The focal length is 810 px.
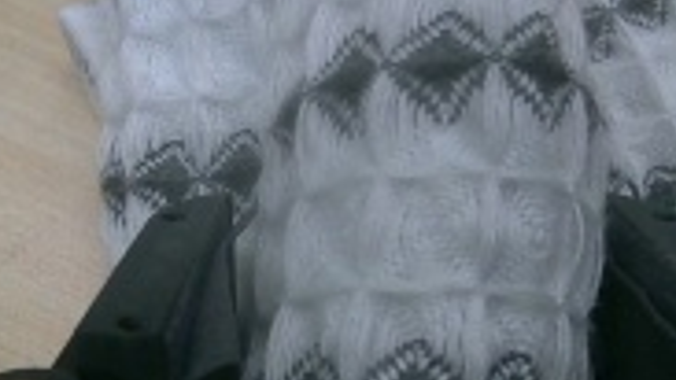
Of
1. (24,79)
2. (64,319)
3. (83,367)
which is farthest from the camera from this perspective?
(24,79)

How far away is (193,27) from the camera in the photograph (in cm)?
11.3

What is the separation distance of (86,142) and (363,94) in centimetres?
7.1

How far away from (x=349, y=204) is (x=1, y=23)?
102 millimetres

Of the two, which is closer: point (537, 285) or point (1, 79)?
point (537, 285)

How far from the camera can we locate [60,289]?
125mm

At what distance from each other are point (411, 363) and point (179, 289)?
23 millimetres

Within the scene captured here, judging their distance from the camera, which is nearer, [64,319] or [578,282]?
[578,282]

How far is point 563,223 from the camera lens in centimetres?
8.1

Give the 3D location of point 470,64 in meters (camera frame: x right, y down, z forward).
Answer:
(0.014, -0.013, 0.084)

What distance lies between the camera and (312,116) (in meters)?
0.089

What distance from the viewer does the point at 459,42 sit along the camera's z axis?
8.5 centimetres

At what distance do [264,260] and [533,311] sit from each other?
2.8 centimetres

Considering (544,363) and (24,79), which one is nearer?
(544,363)

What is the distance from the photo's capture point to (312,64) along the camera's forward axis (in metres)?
0.088

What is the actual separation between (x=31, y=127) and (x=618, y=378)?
10.7cm

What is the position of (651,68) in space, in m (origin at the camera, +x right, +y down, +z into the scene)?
(0.054, -0.021, 0.137)

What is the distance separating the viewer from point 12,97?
0.479 feet

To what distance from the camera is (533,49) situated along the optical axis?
0.083 m

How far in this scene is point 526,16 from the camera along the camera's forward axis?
0.084 meters

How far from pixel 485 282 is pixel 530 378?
1.0 cm

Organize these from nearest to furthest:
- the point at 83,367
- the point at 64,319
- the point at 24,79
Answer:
the point at 83,367 → the point at 64,319 → the point at 24,79

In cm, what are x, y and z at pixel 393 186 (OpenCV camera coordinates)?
(0.6, 0.0, 8.4)
